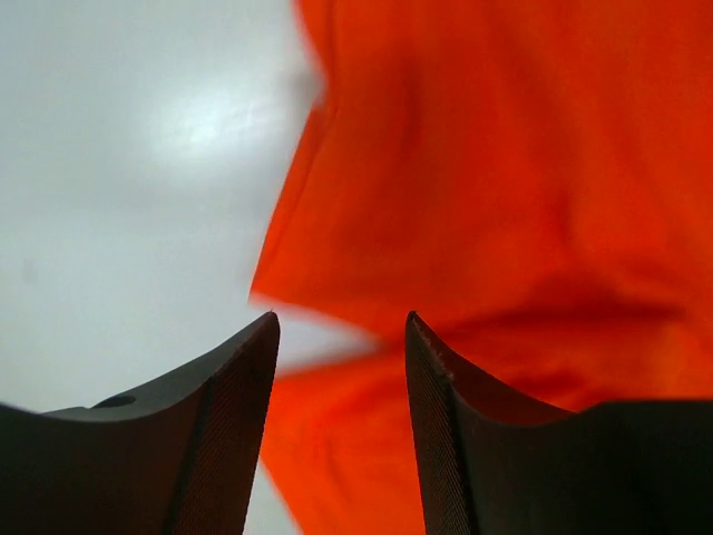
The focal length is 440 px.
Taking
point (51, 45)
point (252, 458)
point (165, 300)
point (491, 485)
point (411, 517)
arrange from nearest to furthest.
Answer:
point (491, 485), point (252, 458), point (51, 45), point (165, 300), point (411, 517)

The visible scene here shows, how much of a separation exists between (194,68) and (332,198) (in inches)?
3.05

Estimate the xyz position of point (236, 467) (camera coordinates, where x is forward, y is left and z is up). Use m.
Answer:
(0.099, 0.027, -0.045)

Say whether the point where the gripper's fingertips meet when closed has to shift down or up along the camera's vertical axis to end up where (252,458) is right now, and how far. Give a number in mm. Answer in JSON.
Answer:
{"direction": "down", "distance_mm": 32}

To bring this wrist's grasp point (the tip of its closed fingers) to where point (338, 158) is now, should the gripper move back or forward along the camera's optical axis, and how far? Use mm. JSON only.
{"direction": "forward", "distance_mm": 42}

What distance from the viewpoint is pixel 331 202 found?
0.201m

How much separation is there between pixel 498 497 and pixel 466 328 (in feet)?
0.577

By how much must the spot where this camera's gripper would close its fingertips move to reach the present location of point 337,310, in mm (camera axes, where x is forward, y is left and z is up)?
(78, 4, -3)

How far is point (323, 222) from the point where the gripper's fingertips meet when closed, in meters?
0.069

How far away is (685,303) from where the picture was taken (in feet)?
0.714

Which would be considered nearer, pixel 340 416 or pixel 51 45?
pixel 51 45

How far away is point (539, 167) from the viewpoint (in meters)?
0.190

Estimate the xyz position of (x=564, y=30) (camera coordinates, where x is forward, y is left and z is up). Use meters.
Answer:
(0.165, -0.079, 0.092)

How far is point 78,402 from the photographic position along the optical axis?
0.850ft

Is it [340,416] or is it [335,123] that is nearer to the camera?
[335,123]

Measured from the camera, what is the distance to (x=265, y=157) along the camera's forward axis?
0.192 m

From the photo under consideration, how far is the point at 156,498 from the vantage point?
0.063 meters

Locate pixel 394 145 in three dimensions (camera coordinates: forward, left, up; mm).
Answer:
(188, -17, 54)

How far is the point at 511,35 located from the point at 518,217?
0.250 feet

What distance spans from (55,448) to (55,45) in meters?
0.191

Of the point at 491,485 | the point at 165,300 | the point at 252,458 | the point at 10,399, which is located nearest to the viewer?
the point at 491,485

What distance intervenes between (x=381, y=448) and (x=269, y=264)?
0.458 feet

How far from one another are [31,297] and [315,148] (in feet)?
0.560

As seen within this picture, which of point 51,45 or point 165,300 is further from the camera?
point 165,300

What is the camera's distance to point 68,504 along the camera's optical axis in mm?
47

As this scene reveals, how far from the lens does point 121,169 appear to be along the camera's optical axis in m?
0.195

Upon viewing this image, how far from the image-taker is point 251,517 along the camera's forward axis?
0.307m
